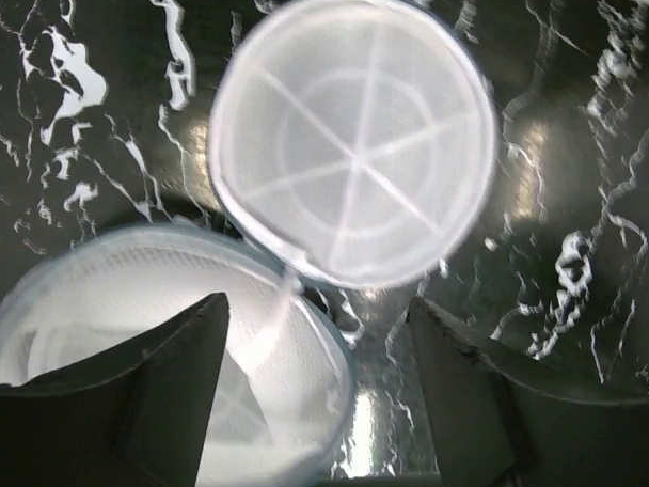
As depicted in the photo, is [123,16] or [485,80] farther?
[485,80]

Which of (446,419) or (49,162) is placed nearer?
(446,419)

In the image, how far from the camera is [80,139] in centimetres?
22.7

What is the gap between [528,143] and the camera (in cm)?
24.4

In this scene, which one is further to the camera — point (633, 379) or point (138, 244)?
point (633, 379)

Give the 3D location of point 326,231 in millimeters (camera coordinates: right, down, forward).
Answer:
(1, -7, 241)

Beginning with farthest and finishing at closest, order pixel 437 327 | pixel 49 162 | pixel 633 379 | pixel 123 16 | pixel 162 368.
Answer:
pixel 633 379
pixel 49 162
pixel 123 16
pixel 437 327
pixel 162 368

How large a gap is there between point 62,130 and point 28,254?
3.12 inches

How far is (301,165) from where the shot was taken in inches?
8.93

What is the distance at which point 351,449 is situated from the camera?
314 mm

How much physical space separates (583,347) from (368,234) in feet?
0.618

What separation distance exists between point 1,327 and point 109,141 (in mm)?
109

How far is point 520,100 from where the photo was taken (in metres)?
0.236

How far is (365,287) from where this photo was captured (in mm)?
259

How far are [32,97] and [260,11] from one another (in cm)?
12.9

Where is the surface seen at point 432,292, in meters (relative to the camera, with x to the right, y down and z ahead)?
(0.071, 0.032, 0.273)

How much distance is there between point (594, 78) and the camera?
9.24 inches

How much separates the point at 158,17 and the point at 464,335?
0.211m

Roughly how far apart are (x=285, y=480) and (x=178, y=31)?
0.248 m

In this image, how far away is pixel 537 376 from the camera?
76 millimetres

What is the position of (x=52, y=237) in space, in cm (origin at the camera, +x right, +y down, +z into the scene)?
(-16.1, -0.3, 24.4)

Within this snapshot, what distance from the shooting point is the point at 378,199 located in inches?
9.17

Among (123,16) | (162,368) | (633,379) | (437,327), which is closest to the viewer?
(162,368)
